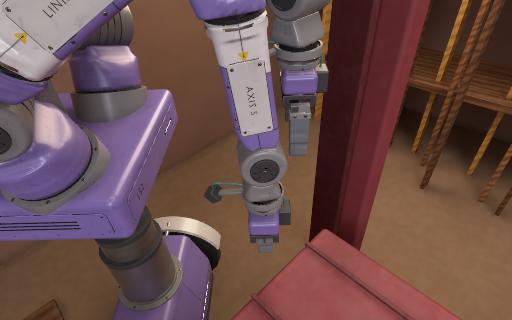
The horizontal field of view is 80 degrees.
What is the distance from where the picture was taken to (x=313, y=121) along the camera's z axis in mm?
2280

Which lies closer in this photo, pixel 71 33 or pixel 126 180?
pixel 71 33

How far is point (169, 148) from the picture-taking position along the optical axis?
1.87m

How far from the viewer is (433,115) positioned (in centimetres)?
223.8

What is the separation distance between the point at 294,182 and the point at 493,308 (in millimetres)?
1021

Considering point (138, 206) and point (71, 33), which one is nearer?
point (71, 33)

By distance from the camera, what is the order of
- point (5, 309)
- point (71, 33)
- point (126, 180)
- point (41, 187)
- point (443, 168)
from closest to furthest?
1. point (71, 33)
2. point (41, 187)
3. point (126, 180)
4. point (5, 309)
5. point (443, 168)

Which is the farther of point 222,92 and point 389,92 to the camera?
point 222,92

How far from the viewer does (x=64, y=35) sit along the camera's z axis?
11.60 inches

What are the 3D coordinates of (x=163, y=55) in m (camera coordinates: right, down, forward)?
(-0.476, -0.538, 1.580)

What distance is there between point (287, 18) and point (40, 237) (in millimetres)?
520

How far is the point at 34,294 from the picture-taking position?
52.48 inches

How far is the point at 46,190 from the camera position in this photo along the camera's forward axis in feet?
1.44

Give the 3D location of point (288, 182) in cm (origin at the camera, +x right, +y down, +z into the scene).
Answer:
(19.0, 13.1, 179.2)

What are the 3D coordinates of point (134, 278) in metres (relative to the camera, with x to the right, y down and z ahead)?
(-0.319, 0.311, 0.806)

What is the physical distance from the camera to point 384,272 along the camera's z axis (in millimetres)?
605

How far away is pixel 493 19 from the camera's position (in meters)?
1.13

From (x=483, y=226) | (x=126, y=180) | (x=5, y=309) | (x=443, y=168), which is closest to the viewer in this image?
(x=126, y=180)

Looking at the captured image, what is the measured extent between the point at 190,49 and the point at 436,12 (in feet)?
5.05

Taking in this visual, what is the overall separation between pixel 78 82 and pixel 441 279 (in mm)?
1479

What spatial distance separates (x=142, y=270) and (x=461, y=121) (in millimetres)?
2234

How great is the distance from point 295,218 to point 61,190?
4.127 ft

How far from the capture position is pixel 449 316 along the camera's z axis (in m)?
0.54
